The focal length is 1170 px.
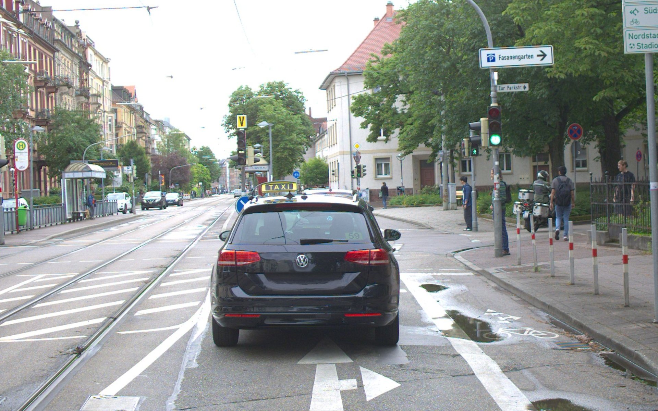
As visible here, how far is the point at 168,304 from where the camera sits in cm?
1559

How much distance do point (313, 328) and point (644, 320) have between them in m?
4.21

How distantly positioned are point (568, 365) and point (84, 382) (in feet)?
14.0

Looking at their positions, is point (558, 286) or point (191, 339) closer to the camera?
point (191, 339)

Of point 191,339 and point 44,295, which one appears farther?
point 44,295

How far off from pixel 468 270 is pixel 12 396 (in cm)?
1425

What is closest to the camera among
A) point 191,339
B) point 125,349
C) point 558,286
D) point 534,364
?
point 534,364

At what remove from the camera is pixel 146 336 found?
12.3 m

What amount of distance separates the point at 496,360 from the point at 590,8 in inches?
845

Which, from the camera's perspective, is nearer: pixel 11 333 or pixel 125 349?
pixel 125 349

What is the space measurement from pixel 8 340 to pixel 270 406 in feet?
14.9

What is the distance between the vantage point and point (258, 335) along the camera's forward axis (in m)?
10.1

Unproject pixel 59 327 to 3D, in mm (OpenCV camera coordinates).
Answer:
(-3012, 1415, 13250)

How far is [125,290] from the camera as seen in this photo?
1792 centimetres

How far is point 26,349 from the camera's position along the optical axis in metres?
11.4

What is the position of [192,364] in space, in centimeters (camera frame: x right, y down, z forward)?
(-121, 145, 1051)

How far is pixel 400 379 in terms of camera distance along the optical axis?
375 inches

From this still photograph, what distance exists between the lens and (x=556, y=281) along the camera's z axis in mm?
17483

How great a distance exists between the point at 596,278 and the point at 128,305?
7012 millimetres

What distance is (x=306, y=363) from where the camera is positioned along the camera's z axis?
1047 cm

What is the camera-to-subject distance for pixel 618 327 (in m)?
12.4

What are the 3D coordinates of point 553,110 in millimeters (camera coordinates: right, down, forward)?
(8077, -3219, 41883)

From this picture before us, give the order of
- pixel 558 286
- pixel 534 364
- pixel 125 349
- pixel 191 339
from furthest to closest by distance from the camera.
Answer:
pixel 558 286 → pixel 191 339 → pixel 125 349 → pixel 534 364
